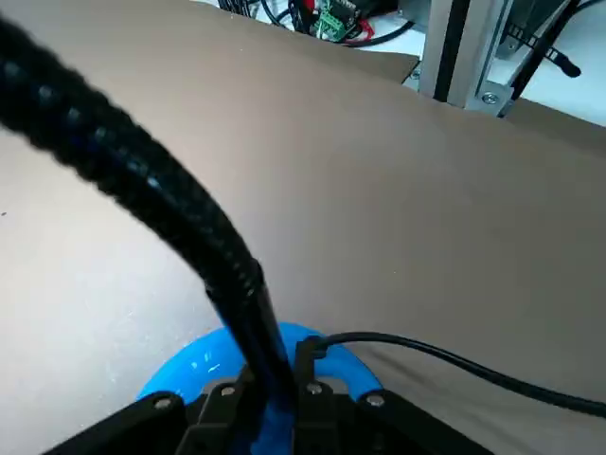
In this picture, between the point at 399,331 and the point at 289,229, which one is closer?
the point at 399,331

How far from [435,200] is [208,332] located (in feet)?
0.488

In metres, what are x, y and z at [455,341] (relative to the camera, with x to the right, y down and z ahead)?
(0.072, 0.053, 0.173)

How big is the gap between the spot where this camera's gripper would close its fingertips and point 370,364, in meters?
0.044

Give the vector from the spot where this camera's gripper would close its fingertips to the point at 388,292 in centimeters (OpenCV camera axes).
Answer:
(5.2, -2.2, 3.5)

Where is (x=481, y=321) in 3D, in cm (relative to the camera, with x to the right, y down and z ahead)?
(8.6, 4.5, 17.7)

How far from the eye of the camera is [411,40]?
0.334 meters

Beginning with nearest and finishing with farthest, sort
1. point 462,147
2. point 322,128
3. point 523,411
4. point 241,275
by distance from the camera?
point 241,275, point 523,411, point 462,147, point 322,128

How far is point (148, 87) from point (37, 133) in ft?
1.043

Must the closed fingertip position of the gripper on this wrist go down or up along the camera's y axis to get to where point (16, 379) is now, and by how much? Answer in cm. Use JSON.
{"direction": "down", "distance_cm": 2.4}

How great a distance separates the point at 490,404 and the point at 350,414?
0.091 meters

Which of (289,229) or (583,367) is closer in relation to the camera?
(583,367)

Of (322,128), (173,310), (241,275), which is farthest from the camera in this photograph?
(322,128)

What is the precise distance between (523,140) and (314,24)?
0.232 m

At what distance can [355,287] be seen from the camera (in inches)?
7.66

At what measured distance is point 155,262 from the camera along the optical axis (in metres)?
0.219

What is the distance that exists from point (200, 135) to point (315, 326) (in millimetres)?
173

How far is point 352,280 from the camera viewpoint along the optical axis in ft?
0.647

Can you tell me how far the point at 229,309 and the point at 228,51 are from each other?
12.70 inches

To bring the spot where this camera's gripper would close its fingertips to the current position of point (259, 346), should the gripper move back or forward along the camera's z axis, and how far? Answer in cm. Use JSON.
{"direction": "back", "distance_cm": 6.9}

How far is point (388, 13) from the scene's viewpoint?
13.99 inches

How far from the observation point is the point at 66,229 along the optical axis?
24.1 centimetres

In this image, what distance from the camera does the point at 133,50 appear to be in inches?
14.05

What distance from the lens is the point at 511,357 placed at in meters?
0.166

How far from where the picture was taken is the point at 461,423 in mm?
155

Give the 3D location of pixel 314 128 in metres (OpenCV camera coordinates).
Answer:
(0.008, -0.073, 0.265)

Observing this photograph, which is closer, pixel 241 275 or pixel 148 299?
pixel 241 275
